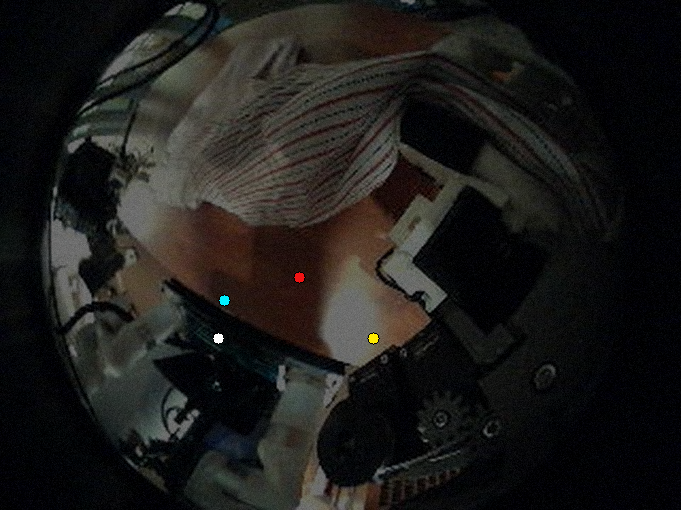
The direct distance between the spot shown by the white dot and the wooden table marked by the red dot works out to 36.9cm.
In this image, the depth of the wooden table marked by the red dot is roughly 18.3cm.
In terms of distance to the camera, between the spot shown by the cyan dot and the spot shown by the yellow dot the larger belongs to the spot shown by the cyan dot.
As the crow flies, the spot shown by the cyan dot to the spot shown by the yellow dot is 22.9cm.
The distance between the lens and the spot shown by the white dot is 33.3cm.
